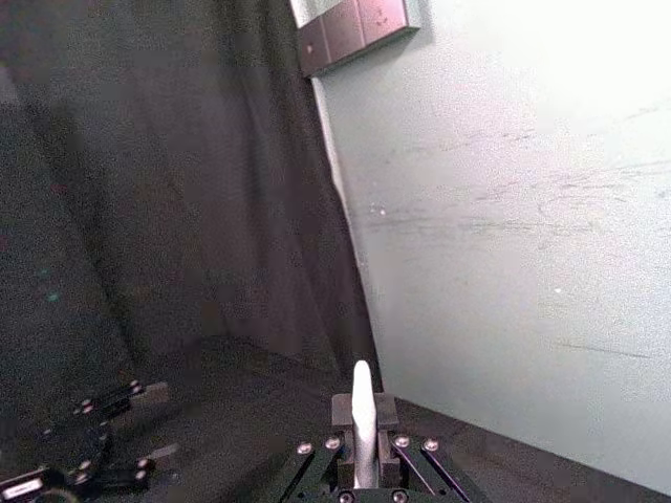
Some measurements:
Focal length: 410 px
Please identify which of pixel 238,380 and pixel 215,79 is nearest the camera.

Pixel 238,380.

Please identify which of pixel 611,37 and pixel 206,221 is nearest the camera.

Pixel 611,37.

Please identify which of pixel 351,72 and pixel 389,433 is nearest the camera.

Pixel 389,433.

